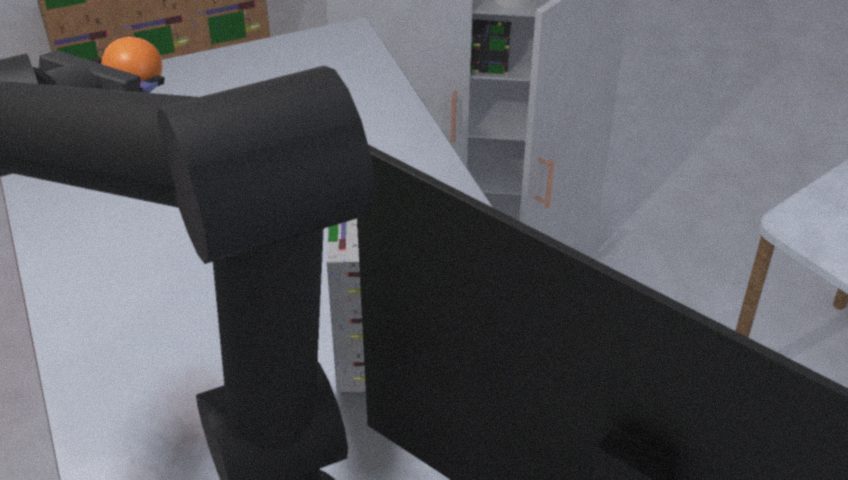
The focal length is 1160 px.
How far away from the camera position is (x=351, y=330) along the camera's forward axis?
1200 millimetres

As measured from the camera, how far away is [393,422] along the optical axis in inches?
43.58

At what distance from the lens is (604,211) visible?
2.776 meters

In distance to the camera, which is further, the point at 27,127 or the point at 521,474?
the point at 521,474

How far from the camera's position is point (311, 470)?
1.008 metres

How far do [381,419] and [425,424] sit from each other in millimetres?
65

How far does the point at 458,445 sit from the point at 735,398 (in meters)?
0.333

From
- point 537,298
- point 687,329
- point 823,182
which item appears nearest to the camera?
point 687,329

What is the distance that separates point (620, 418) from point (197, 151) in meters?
0.400

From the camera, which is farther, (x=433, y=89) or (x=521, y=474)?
(x=433, y=89)

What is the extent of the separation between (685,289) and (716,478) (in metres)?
1.781

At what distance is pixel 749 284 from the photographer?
2.159 m

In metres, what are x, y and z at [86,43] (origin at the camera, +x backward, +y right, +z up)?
(-2.766, -0.807, 0.470)

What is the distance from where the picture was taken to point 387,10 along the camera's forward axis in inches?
89.58

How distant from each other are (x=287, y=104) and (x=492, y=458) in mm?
465

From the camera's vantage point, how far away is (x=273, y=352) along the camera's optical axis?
835mm

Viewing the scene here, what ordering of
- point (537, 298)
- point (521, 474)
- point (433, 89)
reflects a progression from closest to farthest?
1. point (537, 298)
2. point (521, 474)
3. point (433, 89)

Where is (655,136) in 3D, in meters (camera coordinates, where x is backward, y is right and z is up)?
(-2.990, 0.599, 0.268)

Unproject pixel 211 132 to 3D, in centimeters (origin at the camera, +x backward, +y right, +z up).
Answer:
(-66.3, -12.2, 6.2)

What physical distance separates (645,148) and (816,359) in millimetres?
758

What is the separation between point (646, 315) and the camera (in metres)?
0.795

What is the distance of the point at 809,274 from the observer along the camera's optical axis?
2619mm

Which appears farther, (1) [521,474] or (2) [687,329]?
(1) [521,474]
